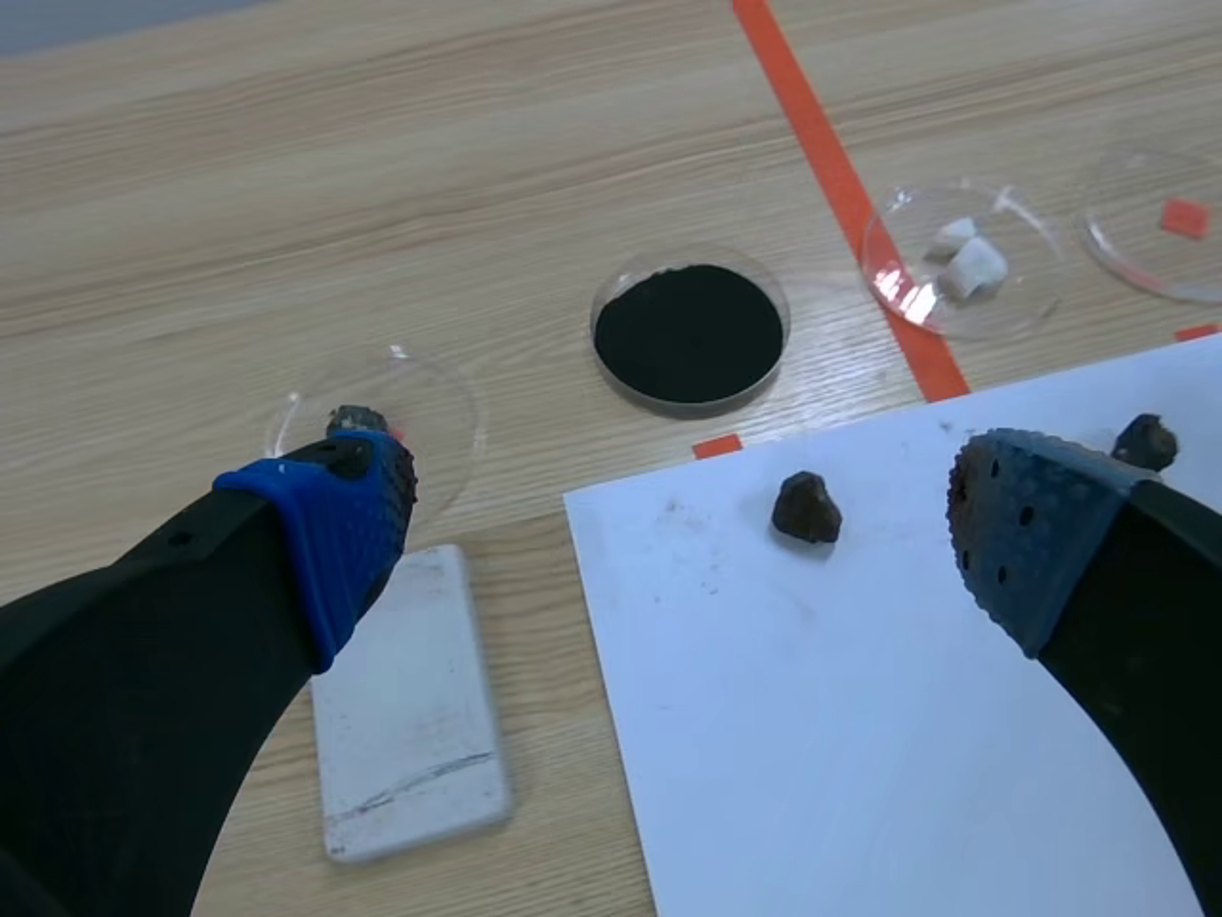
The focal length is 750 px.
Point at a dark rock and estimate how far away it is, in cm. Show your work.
Location: (804, 514)
Edge pixels: (779, 496), (840, 517)
Apparent span = sqrt((840 - 779)**2 + (517 - 496)**2) = 65 px
Physical span ~ 2.4 cm
Depth = focal length * physical span / apparent span = 750 * 2.4 / 65 = 27.7 cm
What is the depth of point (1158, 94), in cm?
39.6
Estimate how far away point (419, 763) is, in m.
0.26
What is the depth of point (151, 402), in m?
0.35
